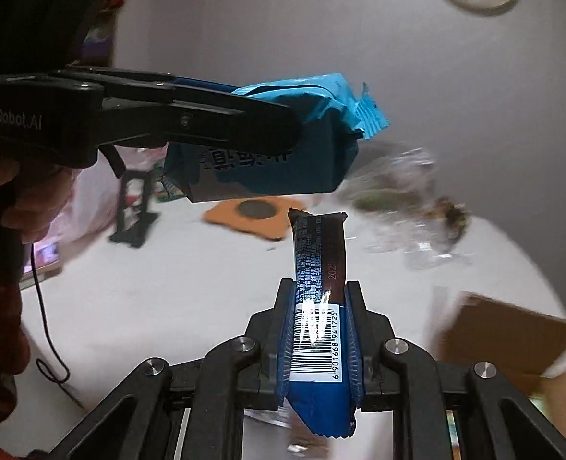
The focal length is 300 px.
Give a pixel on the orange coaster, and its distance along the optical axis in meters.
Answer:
[248,219], 0.613 meters

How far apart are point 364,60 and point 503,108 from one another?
0.606 metres

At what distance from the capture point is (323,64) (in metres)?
1.097

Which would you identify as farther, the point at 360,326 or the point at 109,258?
the point at 109,258

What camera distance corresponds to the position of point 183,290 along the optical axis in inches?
16.75

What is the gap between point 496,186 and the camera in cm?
99.9

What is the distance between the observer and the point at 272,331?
88 mm

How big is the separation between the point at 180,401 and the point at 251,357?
0.025m

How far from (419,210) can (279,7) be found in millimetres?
1089

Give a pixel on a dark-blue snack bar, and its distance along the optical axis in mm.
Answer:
(320, 286), 116 mm

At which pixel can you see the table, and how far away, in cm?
(147, 286), 42.3 cm

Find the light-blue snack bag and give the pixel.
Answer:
[296,156]

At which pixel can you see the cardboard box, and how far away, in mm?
(531, 344), 170 mm

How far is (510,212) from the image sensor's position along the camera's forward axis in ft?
3.318

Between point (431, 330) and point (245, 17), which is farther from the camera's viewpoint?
point (245, 17)

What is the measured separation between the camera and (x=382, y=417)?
26.4 cm

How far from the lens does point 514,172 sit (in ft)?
3.067

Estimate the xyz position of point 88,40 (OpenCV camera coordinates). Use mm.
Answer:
(-1049, -940, 1042)

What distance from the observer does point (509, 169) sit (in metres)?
0.944

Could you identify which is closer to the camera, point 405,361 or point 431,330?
point 405,361

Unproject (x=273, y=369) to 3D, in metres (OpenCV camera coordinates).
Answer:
(-0.003, 0.038, 0.074)

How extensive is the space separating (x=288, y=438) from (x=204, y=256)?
337 mm
